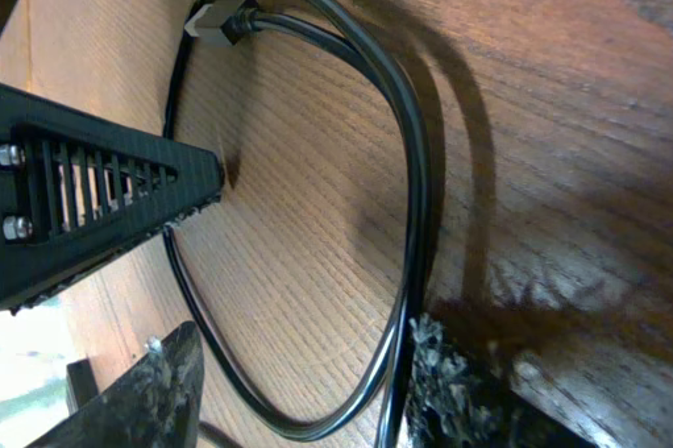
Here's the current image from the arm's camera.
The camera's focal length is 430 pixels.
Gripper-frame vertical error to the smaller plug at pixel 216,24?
6.8 cm up
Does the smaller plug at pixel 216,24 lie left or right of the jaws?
left
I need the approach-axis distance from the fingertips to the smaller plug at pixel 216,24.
7.4 cm
